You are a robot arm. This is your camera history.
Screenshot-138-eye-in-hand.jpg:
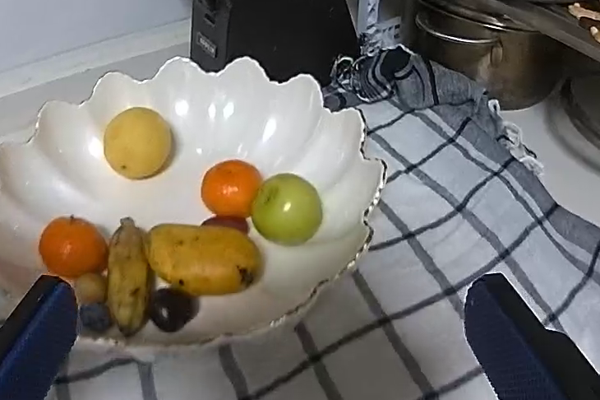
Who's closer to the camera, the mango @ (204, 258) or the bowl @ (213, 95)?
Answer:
mango
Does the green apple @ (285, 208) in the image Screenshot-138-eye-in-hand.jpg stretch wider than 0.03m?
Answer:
Yes
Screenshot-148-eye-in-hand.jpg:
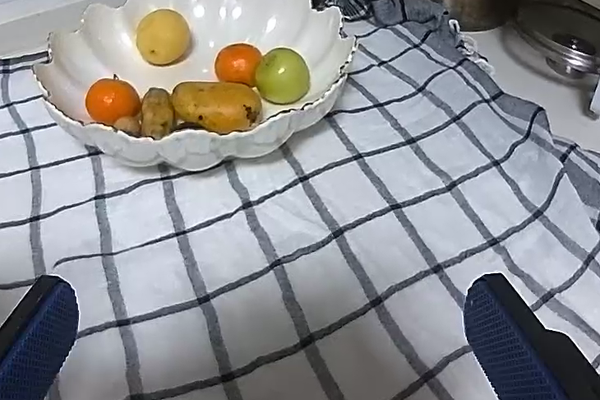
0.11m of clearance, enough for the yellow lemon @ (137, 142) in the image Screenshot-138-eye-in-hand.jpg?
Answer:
Yes
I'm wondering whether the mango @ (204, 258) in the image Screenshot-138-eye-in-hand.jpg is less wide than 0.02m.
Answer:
No
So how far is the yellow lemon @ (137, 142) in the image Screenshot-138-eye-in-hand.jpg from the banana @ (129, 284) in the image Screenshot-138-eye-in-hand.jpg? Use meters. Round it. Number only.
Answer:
0.13
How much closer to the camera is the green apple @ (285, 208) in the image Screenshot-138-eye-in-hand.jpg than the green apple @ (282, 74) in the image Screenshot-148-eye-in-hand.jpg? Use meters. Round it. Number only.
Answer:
0.10
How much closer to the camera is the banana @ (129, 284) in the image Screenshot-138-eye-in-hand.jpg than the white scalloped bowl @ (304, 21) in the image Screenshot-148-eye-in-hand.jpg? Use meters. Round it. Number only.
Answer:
0.21
